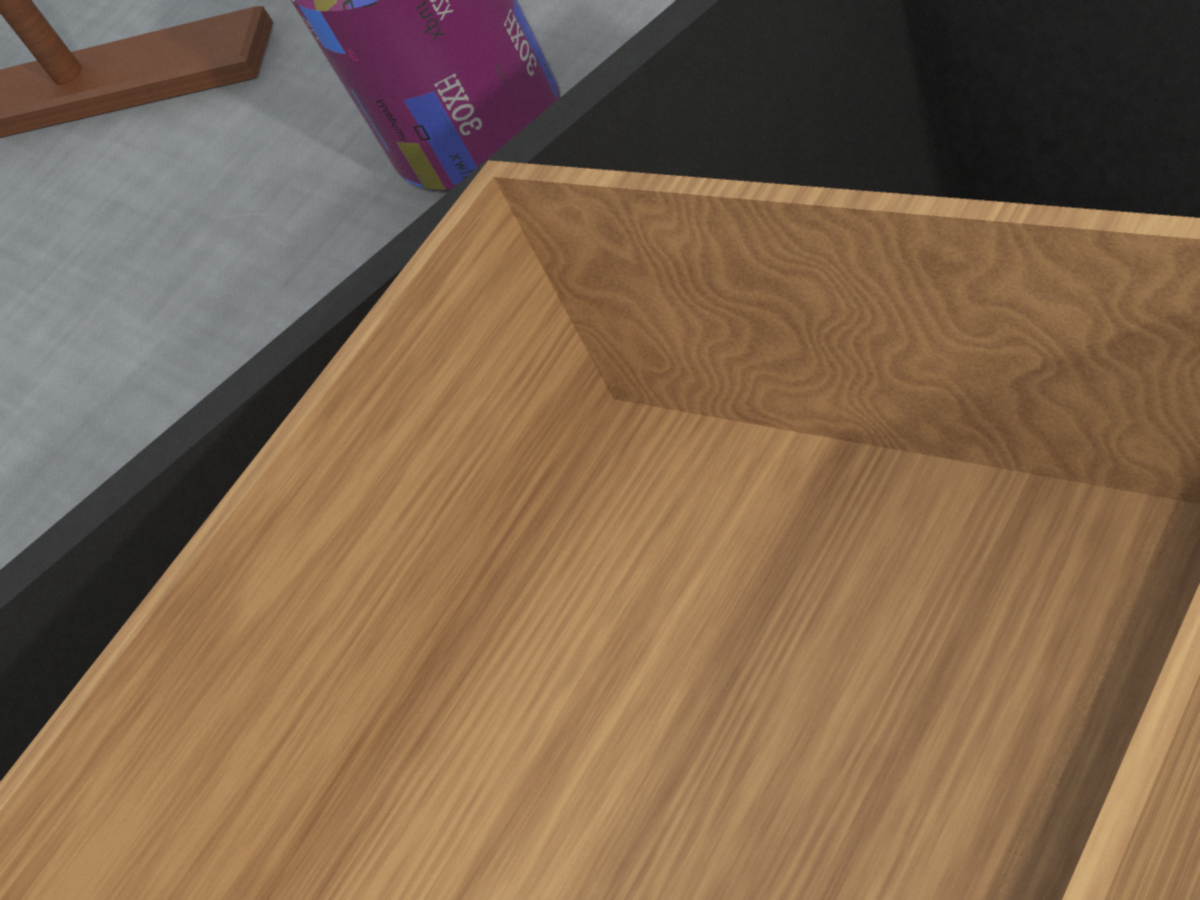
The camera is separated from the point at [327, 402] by 314 mm.
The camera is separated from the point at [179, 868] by 304 mm.
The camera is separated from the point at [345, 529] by 323 mm.
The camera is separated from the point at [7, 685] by 355 mm.
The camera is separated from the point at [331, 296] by 365 mm.
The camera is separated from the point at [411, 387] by 331 mm.
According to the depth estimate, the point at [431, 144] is 538 mm from the camera.
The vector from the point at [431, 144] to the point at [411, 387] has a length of 223 mm.
